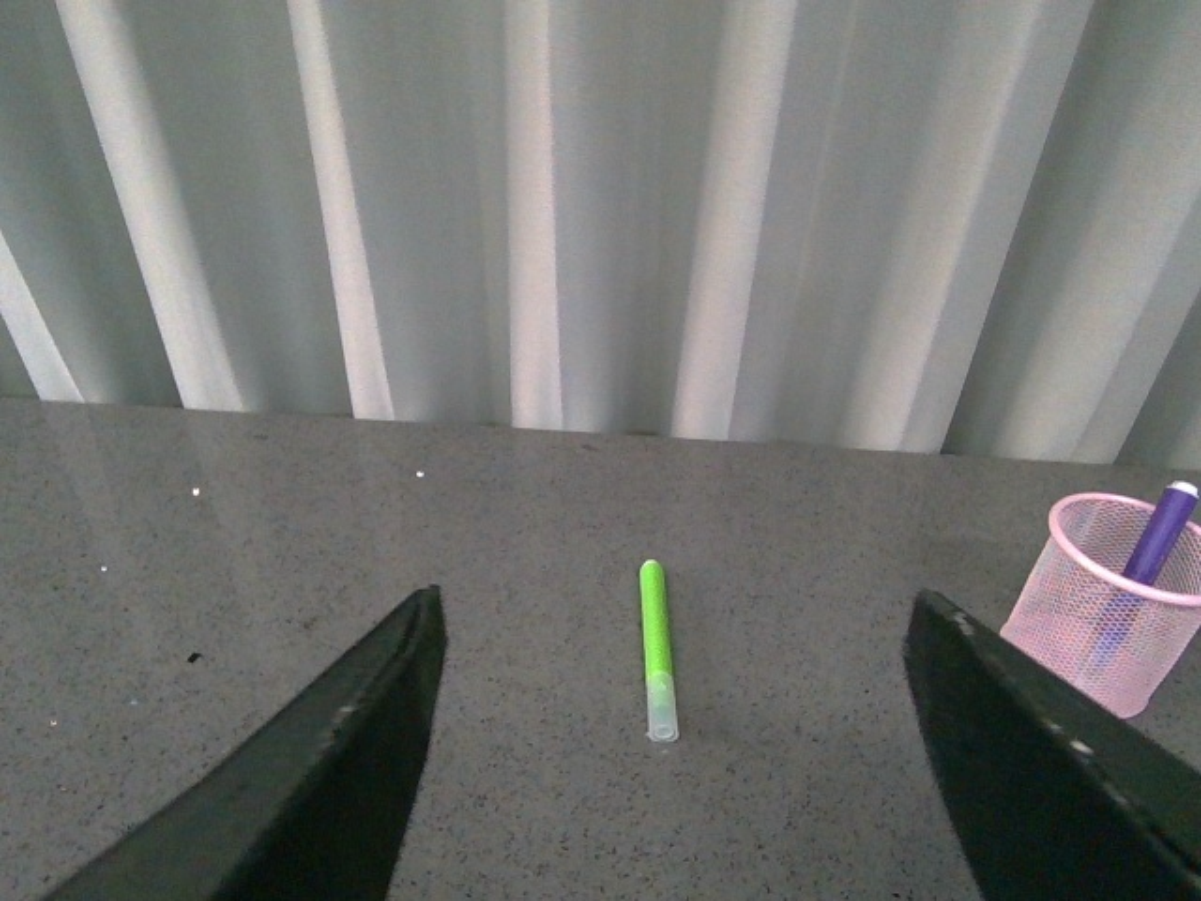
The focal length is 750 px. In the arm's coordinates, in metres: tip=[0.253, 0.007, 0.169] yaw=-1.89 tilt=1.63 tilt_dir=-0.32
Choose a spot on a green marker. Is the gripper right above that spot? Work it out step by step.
Green marker: pixel (657, 639)
Going straight down, the gripper lands: below the picture
Error right in the picture ≈ 0.032 m
Error up in the picture ≈ 0.272 m
Picture right, in the arm's axes = (cos(yaw), sin(yaw)) = (cos(-1.89), sin(-1.89)) = (-0.314, -0.949)
Picture up, in the arm's axes = (-sin(yaw), cos(yaw)) = (0.949, -0.314)
Move = error right × picture right + error up × picture up = 0.032 × (-0.314, -0.949) + 0.272 × (0.949, -0.314) = (0.248, -0.116) m
Target = tip + move = (0.253, 0.007) + (0.248, -0.116) = (0.501, -0.109) m
Length of the move = √(0.248² + (-0.116)²) = 0.274 m
Lined up (within 0.02 m)? 0.274 ≥ 0.02, so no
